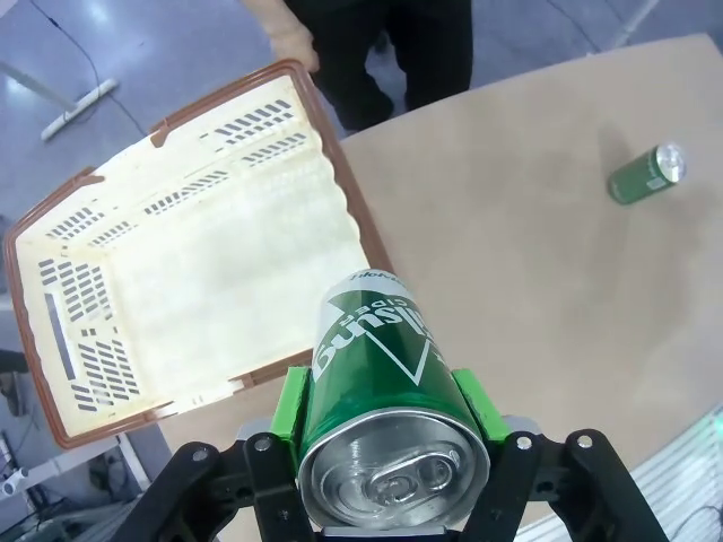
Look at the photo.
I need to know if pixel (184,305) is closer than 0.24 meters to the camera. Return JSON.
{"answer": false}
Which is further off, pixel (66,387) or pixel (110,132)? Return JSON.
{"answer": "pixel (110,132)"}
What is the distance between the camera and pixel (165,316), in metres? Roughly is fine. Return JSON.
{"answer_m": 0.52}
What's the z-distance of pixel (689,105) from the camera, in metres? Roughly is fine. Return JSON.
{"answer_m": 0.49}
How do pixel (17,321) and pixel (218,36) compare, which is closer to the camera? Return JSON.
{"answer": "pixel (17,321)"}
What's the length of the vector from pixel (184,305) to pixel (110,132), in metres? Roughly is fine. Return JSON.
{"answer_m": 1.45}
